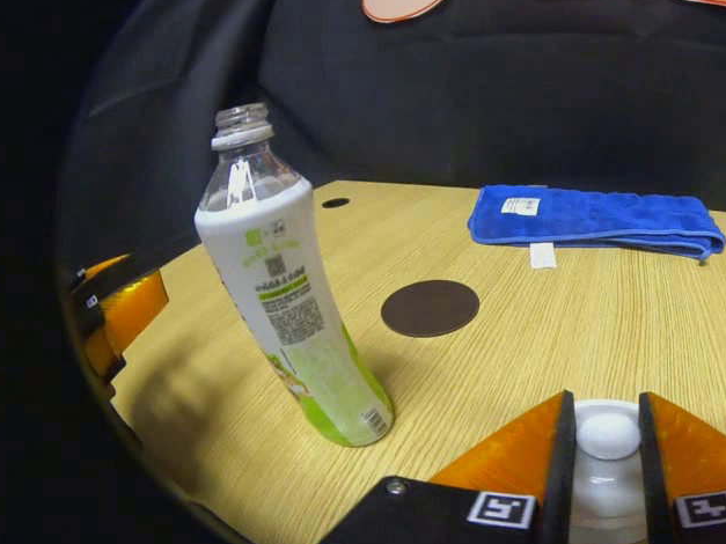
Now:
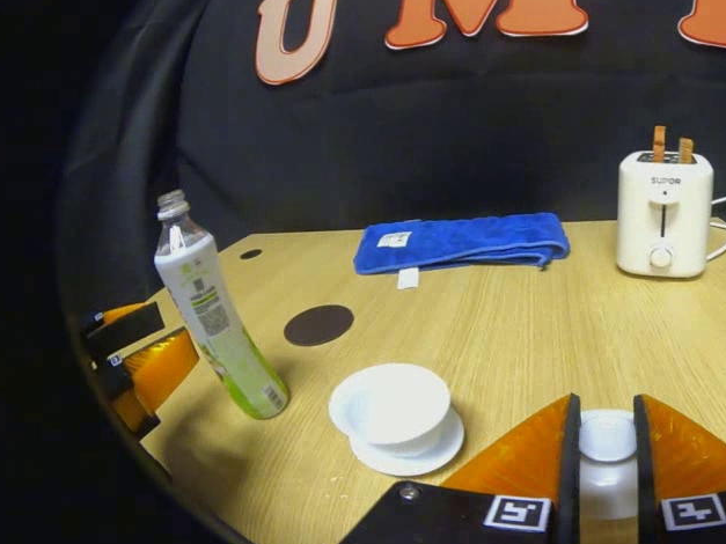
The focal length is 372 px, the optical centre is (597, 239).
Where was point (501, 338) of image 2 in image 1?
[683, 349]
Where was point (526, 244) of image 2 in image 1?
[683, 232]
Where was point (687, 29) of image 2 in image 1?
out of view
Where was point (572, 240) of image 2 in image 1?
[725, 232]
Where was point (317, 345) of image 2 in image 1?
[432, 337]
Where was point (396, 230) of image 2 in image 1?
[521, 195]
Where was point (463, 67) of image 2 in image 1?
[621, 25]
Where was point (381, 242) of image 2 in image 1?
[505, 207]
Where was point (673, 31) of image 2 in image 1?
out of view
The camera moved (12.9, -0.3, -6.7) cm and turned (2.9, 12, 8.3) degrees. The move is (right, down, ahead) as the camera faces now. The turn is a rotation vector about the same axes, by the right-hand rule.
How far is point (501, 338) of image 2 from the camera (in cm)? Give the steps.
In image 1: (683, 349)
Lens distortion: too large to triangulate
Depth by eye ~ 37.8 cm
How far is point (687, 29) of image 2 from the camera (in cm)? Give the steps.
In image 1: out of view, so can't triangulate
Depth by eye ~ 59.7 cm
